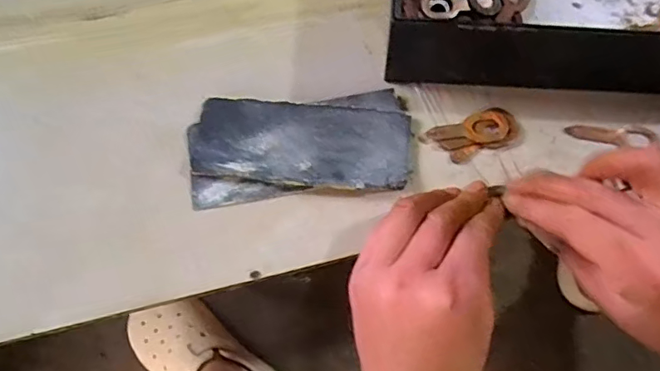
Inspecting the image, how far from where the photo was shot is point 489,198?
32.2 centimetres

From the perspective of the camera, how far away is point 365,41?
0.367 m

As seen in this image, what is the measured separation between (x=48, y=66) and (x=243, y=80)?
0.431 feet

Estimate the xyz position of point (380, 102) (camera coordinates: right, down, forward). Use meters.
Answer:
(0.033, -0.054, 0.347)

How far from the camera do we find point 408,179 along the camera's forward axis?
1.087 ft

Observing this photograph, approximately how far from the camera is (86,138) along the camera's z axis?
339 mm

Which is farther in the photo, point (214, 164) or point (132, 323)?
point (132, 323)

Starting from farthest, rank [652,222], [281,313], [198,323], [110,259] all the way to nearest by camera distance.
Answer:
[281,313], [198,323], [110,259], [652,222]

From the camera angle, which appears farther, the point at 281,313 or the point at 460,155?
the point at 281,313

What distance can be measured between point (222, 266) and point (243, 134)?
0.278ft

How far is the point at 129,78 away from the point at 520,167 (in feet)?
0.859

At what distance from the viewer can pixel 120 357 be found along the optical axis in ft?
2.417

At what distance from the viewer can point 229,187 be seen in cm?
33.3

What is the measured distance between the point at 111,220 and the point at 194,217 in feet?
0.166

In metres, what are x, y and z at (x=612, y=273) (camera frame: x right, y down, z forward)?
(0.144, 0.045, 0.272)

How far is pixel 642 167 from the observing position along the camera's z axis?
10.34 inches

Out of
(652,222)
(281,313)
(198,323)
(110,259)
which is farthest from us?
(281,313)

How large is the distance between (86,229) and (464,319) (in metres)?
0.225

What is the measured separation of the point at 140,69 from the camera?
360 millimetres

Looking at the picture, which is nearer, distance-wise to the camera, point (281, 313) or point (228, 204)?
point (228, 204)

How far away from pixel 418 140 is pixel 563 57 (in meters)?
0.111

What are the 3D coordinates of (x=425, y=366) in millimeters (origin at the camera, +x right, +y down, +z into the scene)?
(48, 91, 268)

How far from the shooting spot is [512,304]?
0.711 meters
